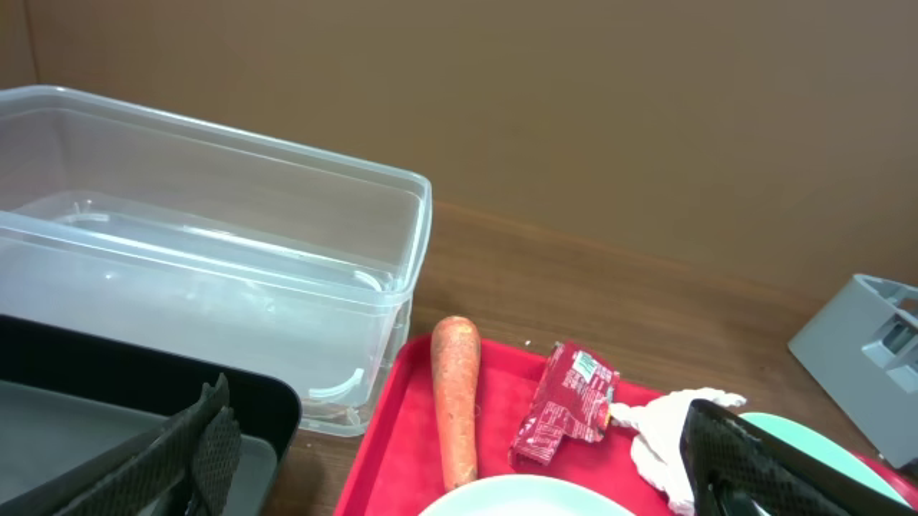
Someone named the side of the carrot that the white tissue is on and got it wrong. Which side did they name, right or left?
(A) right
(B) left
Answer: (B) left
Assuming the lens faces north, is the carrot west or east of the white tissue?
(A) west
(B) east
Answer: (A) west
